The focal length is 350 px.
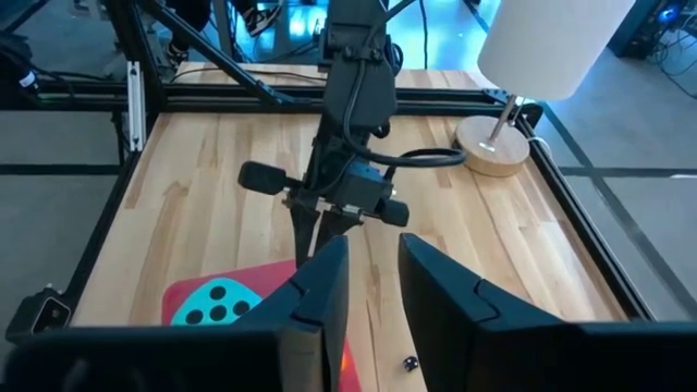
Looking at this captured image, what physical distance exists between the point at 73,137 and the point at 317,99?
5.734 feet

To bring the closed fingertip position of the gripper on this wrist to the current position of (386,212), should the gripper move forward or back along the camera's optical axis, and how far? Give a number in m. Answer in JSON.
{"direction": "forward", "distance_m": 0.276}

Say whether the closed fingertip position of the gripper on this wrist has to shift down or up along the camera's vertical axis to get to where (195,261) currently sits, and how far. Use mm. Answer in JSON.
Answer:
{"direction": "down", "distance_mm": 74}

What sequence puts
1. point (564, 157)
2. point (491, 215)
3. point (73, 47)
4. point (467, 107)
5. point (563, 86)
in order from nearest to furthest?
point (563, 86)
point (491, 215)
point (467, 107)
point (564, 157)
point (73, 47)

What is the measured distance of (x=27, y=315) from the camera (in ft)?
1.222

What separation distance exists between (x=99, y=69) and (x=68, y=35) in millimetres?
590

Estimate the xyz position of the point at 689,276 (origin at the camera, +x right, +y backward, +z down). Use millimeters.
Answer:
(1556, -1589, 366)

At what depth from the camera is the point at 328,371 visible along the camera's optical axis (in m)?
0.068

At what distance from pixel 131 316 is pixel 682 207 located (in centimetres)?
252.3

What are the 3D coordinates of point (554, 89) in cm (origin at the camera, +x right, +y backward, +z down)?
(30.5, -51.4, -15.4)

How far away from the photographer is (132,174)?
582mm

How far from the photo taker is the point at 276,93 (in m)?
0.709

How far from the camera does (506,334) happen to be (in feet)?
0.160

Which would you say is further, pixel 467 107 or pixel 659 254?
pixel 659 254

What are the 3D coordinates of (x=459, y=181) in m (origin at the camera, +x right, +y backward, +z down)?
(0.202, -0.634, -0.025)

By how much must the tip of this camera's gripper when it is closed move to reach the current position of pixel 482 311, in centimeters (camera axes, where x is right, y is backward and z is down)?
(1.3, 4.8, 0.2)

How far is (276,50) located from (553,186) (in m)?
1.942

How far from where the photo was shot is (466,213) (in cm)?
58.5

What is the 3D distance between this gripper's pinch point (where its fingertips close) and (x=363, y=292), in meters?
0.387

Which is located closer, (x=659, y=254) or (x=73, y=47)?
(x=659, y=254)

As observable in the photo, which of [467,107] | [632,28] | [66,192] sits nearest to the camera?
[467,107]

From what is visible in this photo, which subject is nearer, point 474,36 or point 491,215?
point 491,215

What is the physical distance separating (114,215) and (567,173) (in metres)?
2.165

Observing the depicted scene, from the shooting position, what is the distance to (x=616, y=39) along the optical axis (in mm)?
3070

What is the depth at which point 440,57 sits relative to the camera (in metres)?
2.680

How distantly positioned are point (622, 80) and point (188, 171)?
339.7cm

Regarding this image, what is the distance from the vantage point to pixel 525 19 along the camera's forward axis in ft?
1.547
